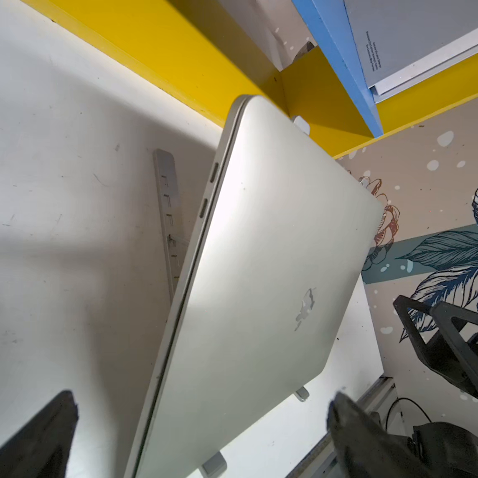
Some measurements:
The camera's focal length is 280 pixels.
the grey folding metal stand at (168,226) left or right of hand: left
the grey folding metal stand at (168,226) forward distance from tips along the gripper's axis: 16.2 cm
